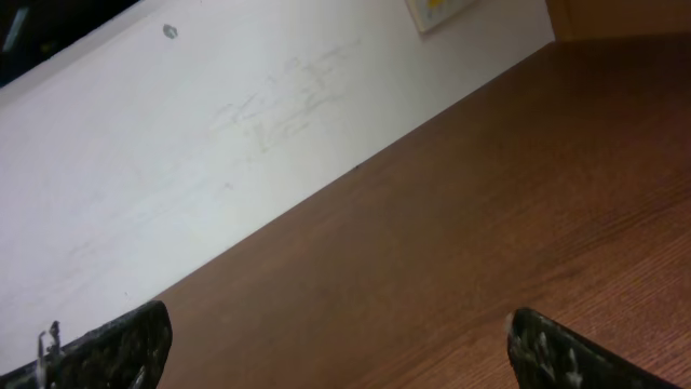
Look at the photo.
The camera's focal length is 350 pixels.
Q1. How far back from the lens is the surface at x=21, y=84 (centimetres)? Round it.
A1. Around 49 cm.

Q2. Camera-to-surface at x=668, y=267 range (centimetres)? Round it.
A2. Around 24 cm.

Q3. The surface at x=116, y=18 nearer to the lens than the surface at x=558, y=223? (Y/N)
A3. N.

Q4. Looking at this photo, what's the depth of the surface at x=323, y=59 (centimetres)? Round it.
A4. Around 58 cm.

